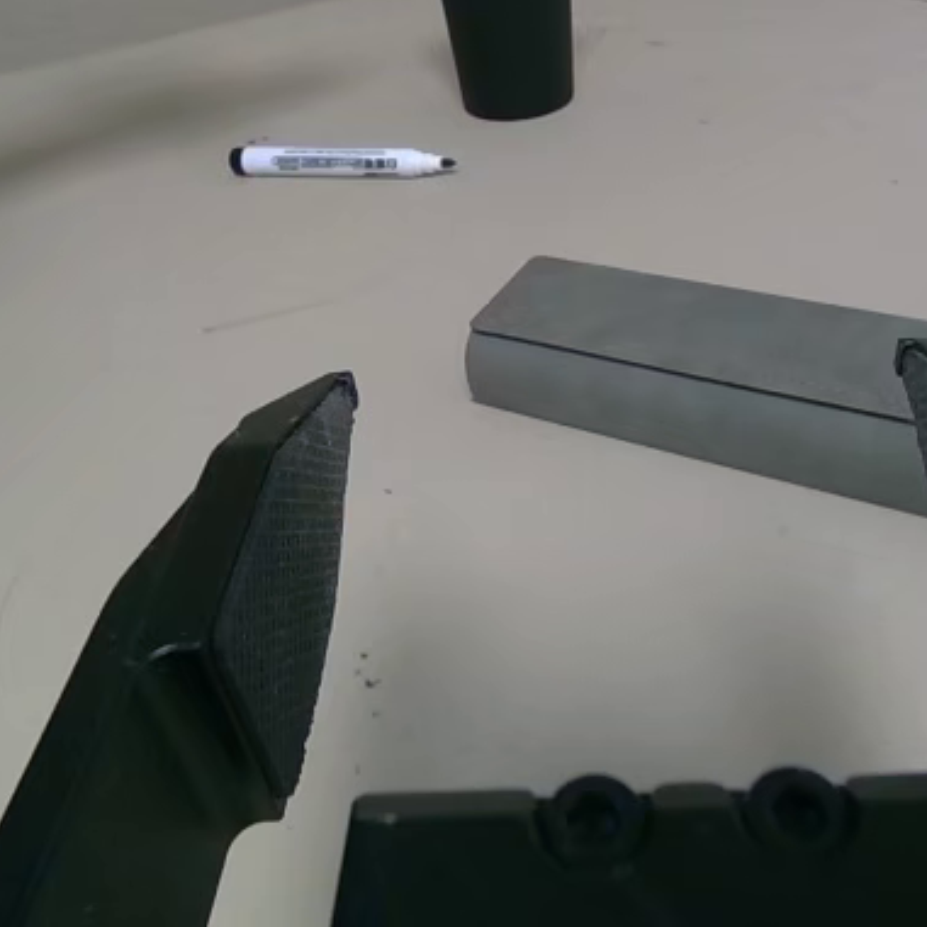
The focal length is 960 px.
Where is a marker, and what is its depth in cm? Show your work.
Position in the image: (256, 159)
Edges: (229, 160), (451, 160)
Apparent span = 451 - 229 = 222 px
True span ≈ 11.3 cm
Depth = focal length · true span / apparent span = 960 · 11.3 / 222 = 48.9 cm
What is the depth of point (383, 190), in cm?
44.6
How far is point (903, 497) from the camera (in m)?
0.250
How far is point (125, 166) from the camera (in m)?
0.497
